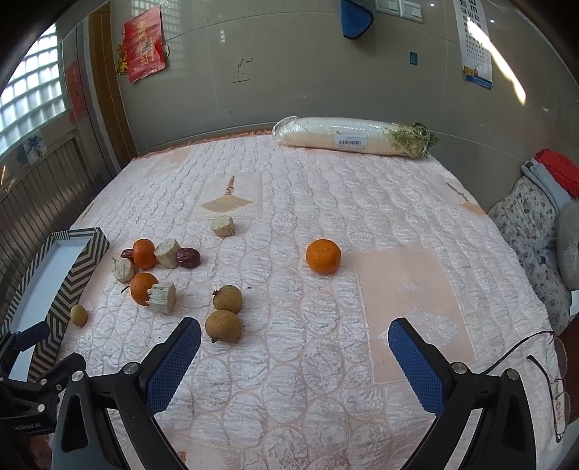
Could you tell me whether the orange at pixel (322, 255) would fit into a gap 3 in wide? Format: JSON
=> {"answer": true}
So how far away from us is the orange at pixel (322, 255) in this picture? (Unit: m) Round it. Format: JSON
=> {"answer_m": 0.19}
